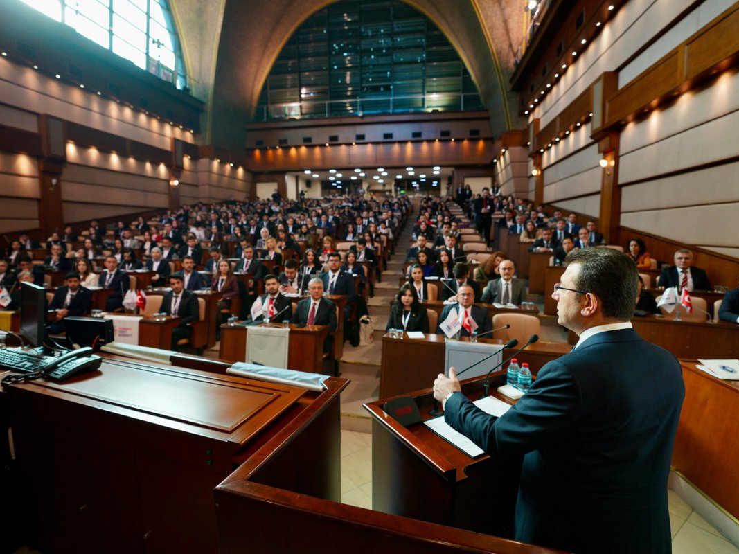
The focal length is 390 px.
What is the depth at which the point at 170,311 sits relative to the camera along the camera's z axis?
476 centimetres

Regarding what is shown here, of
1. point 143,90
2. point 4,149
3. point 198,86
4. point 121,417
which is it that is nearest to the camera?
point 121,417

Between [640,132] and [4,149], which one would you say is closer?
[640,132]

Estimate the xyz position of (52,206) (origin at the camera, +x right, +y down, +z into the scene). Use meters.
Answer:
(-9.08, -2.03, 10.92)

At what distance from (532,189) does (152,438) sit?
14414 millimetres

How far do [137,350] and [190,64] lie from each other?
753 inches

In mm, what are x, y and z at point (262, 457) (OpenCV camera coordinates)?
(-302, 508, 1089)

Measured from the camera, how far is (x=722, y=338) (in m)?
3.35

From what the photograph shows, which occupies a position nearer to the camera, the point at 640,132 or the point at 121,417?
the point at 121,417

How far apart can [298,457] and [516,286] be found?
12.4ft

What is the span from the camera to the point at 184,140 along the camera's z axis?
16.7 meters

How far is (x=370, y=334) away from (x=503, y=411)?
3.05m

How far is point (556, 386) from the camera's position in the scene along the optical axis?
98cm

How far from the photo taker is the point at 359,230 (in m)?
11.3

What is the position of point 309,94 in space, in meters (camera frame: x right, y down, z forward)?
(-3.36, -10.23, 21.75)

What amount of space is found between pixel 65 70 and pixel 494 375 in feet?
47.7

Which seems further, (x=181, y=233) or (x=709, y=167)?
(x=181, y=233)

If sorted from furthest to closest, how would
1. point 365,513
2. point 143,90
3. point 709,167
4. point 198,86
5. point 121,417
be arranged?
1. point 198,86
2. point 143,90
3. point 709,167
4. point 121,417
5. point 365,513

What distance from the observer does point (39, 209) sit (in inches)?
420

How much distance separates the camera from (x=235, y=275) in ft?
20.3

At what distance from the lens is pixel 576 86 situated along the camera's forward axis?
965cm

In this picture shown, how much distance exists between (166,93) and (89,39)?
356 cm

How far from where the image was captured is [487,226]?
10.4 metres
